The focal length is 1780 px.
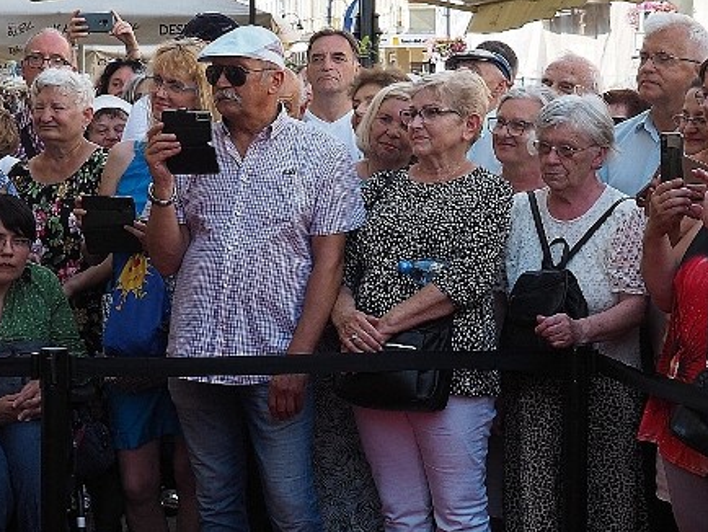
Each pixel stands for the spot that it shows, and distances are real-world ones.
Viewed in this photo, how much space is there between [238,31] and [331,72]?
9.27 feet

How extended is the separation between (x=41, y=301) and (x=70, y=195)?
63cm

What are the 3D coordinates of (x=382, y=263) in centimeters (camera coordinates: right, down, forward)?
(9, -1, 583)

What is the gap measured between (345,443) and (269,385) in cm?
60

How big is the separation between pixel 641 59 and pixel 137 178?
2243 mm

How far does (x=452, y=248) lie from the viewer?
18.9 ft

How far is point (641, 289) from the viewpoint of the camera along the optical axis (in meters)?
5.78

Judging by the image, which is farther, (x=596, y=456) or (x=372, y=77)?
(x=372, y=77)

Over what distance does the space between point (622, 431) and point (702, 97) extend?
1.12 meters

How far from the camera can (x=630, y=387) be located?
5.79m

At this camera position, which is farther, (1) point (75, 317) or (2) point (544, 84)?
(2) point (544, 84)

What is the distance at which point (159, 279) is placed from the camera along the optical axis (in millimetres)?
6230

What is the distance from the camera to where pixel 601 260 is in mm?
5874

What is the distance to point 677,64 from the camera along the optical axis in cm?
712

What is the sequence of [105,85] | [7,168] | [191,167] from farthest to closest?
[105,85] → [7,168] → [191,167]

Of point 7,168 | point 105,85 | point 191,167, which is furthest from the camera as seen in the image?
point 105,85

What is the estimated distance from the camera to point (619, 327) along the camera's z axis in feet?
19.0

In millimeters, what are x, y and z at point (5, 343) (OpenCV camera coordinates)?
(-1194, 266, 6089)

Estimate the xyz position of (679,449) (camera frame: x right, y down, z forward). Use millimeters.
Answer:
(919, 518, 5072)

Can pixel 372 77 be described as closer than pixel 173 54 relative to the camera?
No

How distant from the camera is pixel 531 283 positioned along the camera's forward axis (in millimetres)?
5816

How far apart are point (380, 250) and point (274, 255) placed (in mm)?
359

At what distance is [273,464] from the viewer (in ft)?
18.9
